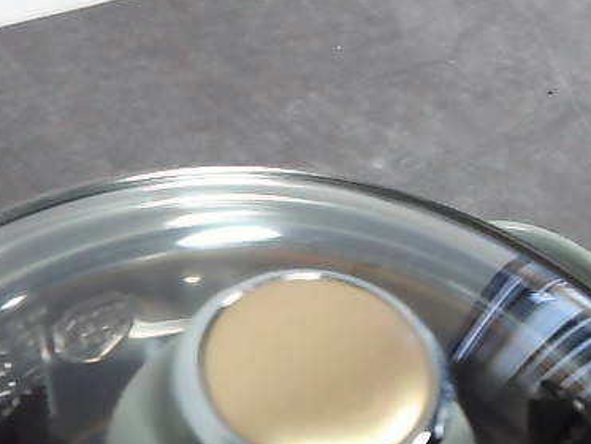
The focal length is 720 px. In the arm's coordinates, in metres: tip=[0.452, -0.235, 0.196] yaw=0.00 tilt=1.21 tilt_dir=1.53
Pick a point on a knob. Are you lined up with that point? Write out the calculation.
Knob: pixel (312, 389)
Spot straight below the gripper: (291, 407)
Error right in the image ≈ 0.002 m
Error up in the image ≈ -0.005 m, ignoring height (the point only appears above the landing spot because of the viewpoint)
Image right, in the arm's axes = (cos(yaw), sin(yaw)) = (cos(0.00), sin(0.00)) = (1.000, 0.000)
Image up, in the arm's axes = (-sin(yaw), cos(yaw)) = (0.000, 1.000)
Move = error right × image right + error up × image up = 0.002 × (1.000, 0.000) + (-0.005) × (0.000, 1.000) = (0.002, -0.005) m
Target = tip + move = (0.452, -0.235) + (0.002, -0.005) = (0.454, -0.240) m
Distance to move = √(0.002² + (-0.005)²) = 0.005 m
Lined up (within 0.02 m)? 0.005 < 0.02, so yes
